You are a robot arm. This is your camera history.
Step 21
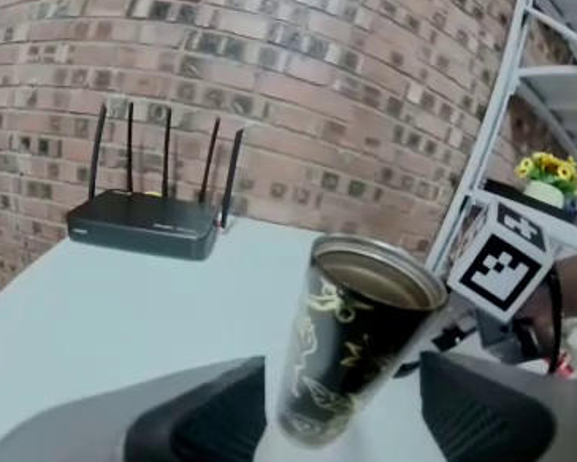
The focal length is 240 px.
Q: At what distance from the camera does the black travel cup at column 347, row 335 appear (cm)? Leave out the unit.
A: 10.7
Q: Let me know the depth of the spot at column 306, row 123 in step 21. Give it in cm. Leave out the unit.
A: 55.2
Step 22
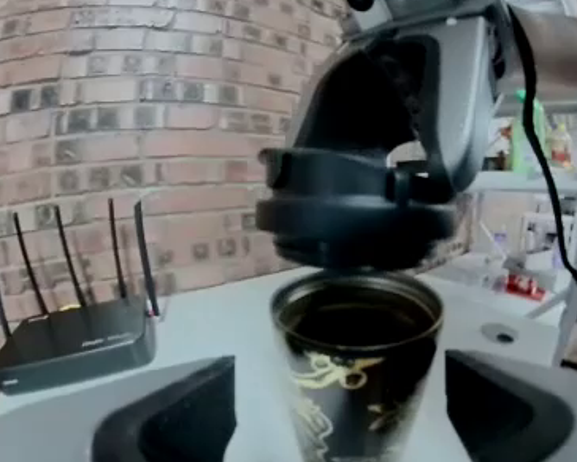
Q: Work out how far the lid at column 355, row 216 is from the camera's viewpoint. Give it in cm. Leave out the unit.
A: 8.4
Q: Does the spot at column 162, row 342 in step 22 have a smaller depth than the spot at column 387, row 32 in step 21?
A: yes
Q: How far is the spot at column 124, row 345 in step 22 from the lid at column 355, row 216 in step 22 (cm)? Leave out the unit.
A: 34.3
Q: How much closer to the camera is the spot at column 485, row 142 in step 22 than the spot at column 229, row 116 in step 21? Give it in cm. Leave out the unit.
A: 44.5
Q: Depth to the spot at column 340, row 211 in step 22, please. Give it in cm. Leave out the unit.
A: 8.4
